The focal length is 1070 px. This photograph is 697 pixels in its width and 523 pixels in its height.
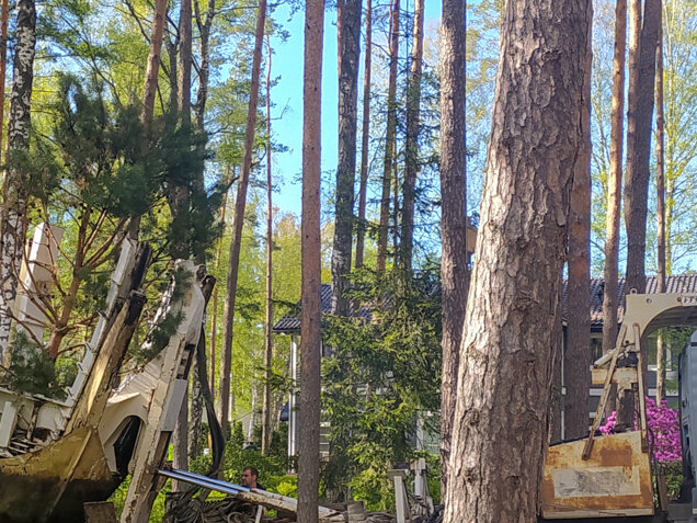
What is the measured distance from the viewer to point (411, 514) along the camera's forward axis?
35.2ft

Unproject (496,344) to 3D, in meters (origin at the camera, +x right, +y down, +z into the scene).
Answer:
(0.73, 0.41, 5.24)

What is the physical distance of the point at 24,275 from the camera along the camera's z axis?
12445 mm

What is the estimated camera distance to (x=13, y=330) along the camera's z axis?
1156cm

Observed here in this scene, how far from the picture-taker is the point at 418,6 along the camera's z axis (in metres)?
26.7

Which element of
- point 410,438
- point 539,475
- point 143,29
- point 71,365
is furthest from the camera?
point 143,29

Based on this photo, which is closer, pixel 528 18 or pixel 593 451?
pixel 528 18

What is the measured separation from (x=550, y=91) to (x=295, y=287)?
133 ft

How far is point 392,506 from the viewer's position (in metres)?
13.4

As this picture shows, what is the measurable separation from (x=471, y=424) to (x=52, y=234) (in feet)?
27.7

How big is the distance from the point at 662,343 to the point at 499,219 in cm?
856

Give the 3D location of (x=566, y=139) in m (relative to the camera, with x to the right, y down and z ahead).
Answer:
(1.09, -0.61, 5.32)

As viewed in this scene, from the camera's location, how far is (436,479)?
1692cm

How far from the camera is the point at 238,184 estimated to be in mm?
28591

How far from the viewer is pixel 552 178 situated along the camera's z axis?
17.3 feet

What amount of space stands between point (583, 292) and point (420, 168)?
4080mm

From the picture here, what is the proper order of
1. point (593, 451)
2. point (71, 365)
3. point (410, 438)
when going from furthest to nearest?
point (410, 438), point (71, 365), point (593, 451)

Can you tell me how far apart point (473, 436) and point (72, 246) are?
9710 millimetres

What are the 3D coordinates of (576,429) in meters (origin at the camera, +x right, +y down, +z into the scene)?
(2.85, 2.08, 13.27)

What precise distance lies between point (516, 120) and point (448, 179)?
7.33 metres

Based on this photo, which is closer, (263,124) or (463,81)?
(463,81)

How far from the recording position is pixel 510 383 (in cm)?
521

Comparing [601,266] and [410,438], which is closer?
[410,438]
